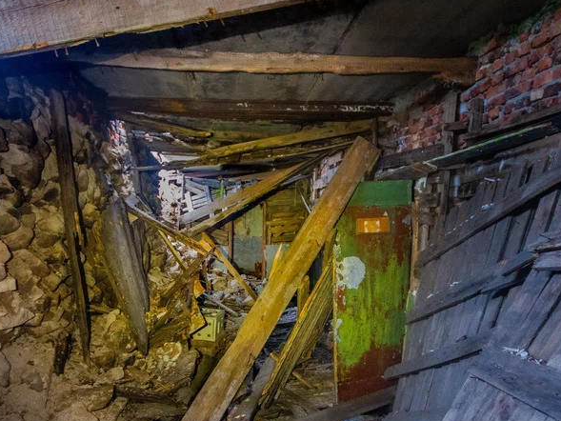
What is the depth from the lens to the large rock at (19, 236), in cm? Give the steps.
Edges: (6, 245), (33, 230)
Physical span across the line of sight ≈ 24.5 cm
Span in the image = √((33 − 6)² + (245 − 230)²) = 31 px
Focal length ≈ 310 px
Depth = focal length × physical span / span in the image = 310 × 24.5 / 31 = 245.0 cm
